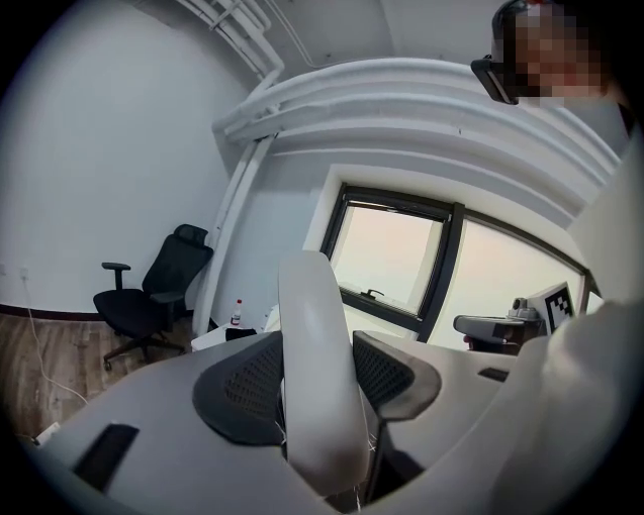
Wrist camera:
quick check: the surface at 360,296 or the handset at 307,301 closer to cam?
handset at 307,301
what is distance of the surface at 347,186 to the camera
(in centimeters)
126.9
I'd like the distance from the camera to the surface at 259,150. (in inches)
44.1
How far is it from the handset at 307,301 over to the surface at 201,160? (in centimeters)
180.9
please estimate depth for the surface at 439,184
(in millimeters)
775
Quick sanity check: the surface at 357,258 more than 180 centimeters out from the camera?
No.
